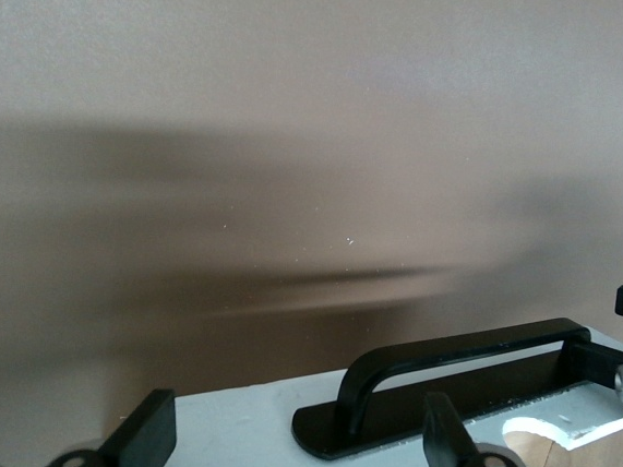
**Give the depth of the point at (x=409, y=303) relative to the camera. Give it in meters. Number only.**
0.391

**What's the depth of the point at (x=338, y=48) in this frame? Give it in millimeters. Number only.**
278

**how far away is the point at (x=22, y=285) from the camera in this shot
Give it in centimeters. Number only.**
24.3

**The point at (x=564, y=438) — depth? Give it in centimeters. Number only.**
20.4

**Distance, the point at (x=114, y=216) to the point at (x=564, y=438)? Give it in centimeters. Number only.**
27.2

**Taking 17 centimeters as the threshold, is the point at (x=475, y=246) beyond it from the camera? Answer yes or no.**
yes

